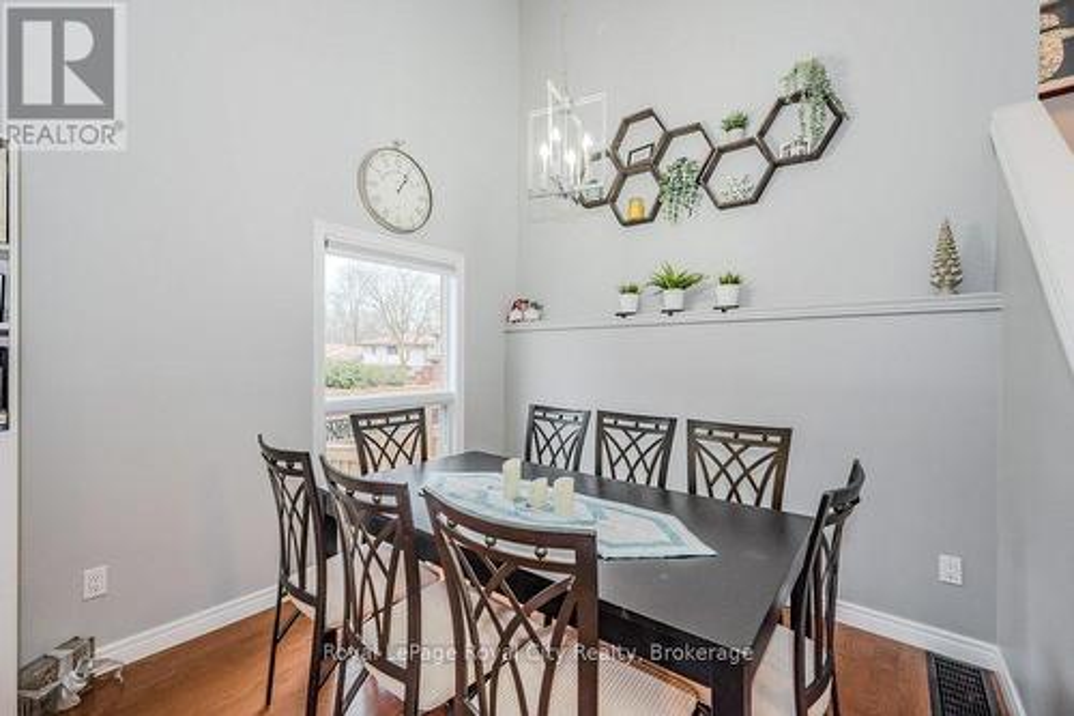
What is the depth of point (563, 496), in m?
1.677
